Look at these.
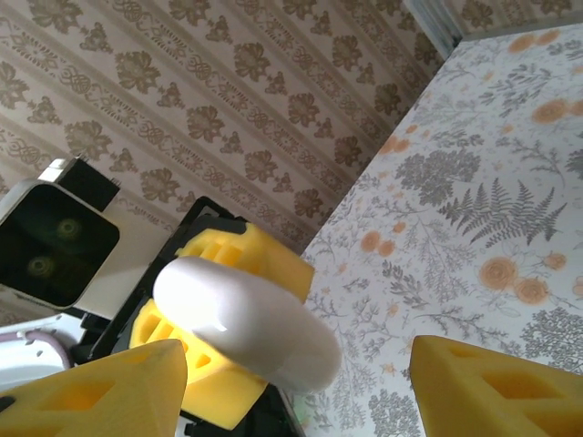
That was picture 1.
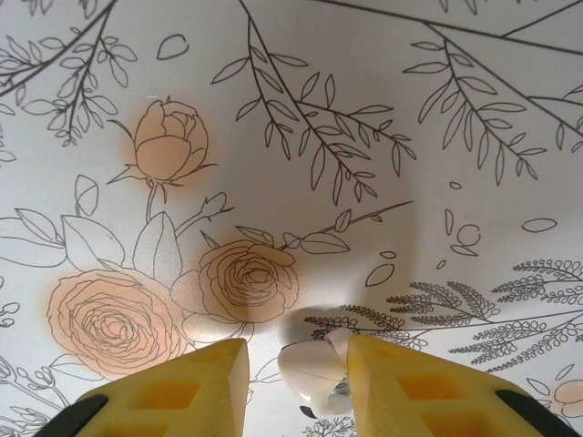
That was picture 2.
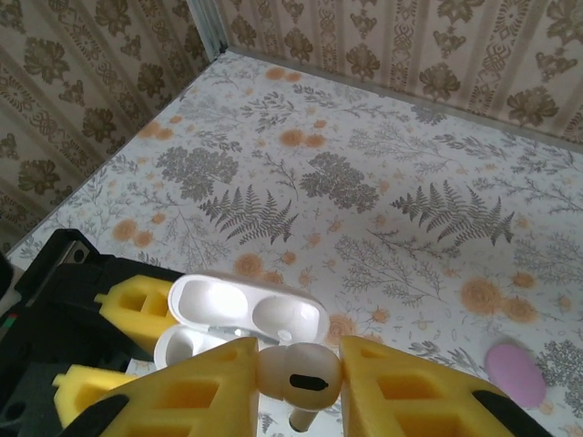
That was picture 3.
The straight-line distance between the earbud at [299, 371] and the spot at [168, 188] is 55.0 cm.
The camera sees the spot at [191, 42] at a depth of 77.2 cm.
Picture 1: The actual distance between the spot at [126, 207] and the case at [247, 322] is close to 63.8 cm.
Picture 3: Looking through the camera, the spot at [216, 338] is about 13.2 cm away.
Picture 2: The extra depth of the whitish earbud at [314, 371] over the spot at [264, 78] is 2.0 cm.
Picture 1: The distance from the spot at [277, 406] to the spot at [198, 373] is 45.3 cm.
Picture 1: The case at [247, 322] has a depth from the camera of 8.2 cm.
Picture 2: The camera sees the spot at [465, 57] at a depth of 7.0 cm.
